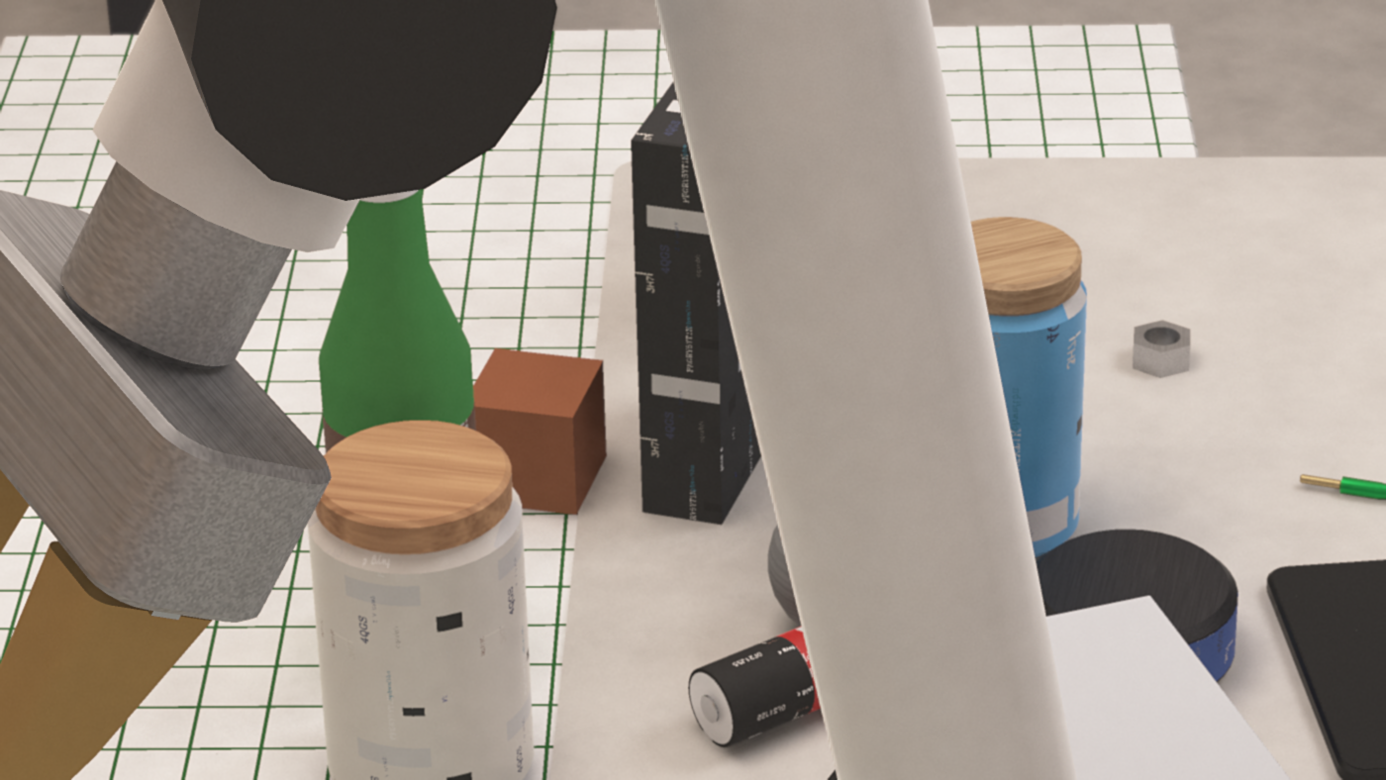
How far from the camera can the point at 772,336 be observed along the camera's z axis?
3.587ft

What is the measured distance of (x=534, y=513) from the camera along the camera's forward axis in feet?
5.580

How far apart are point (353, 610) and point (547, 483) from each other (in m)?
0.239

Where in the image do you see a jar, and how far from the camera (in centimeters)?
(422, 607), 145.7 centimeters

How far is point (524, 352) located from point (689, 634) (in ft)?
0.560

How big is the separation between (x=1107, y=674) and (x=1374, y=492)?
0.975 ft

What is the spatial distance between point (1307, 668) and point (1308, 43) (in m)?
1.939

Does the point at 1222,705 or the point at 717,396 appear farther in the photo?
the point at 717,396

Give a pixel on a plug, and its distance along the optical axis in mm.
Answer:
[1349,486], 1693 mm

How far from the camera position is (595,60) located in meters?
2.078

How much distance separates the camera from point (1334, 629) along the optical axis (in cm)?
159.7

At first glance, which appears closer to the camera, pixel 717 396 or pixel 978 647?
pixel 978 647

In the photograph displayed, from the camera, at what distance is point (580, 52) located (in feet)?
6.844

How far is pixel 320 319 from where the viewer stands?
1849 millimetres

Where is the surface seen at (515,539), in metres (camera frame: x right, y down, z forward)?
(-0.066, 0.056, 1.474)

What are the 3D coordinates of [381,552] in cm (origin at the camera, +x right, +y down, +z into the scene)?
(-11.5, 6.0, 145.2)

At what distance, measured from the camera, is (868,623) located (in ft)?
3.752

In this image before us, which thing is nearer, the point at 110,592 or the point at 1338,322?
the point at 110,592

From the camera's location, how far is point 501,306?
185.6 centimetres
